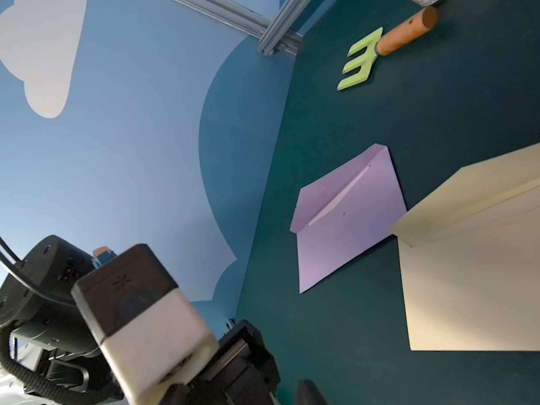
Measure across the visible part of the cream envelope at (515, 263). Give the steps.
Physical size: about 12.9 cm
Edges: (515, 150), (515, 350)
Size in pixels = 350 - 150 = 200 px
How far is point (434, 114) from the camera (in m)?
0.31
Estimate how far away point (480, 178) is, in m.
0.21
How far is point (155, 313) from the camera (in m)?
0.10
